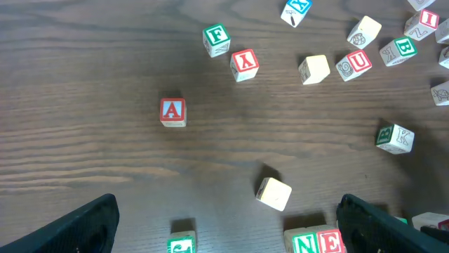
<question>right or left: gripper position relative to the block at [365, 31] in the photo?</question>
<answer>Left.</answer>
<question>Moving the pale cube at [313, 69] toward the block at [365, 31]: up or down, as seen in the picture?</question>
<answer>Up.</answer>
<question>Which sideways direction is toward the pale cube at [313, 69] for the gripper, left or right?</question>
<answer>Right.</answer>
